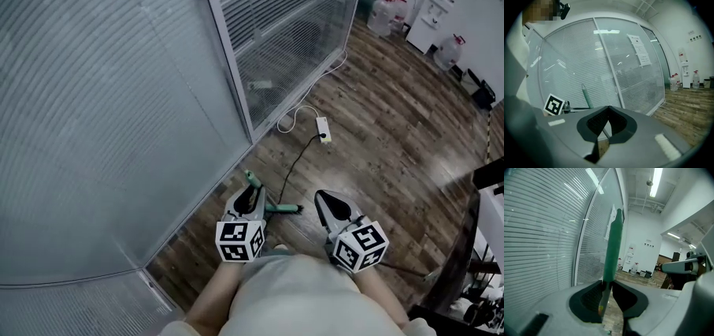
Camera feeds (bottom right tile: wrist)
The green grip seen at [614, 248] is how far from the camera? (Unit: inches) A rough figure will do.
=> approximately 3in
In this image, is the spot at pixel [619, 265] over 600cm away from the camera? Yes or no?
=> no
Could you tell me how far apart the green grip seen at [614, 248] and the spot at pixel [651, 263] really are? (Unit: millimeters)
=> approximately 3200mm
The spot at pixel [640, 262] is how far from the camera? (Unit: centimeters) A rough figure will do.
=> approximately 259cm
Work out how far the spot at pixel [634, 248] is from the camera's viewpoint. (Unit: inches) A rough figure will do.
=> approximately 103in
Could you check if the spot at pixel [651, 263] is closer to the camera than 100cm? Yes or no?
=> no
